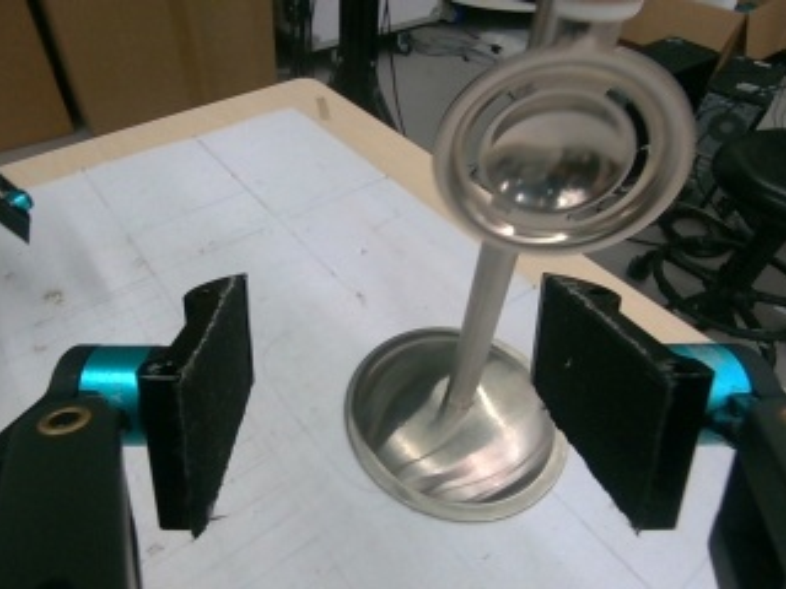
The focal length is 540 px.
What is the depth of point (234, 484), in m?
0.325
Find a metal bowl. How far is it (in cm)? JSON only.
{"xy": [467, 469], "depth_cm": 32.4}
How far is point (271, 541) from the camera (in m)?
0.300
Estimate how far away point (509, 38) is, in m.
2.467
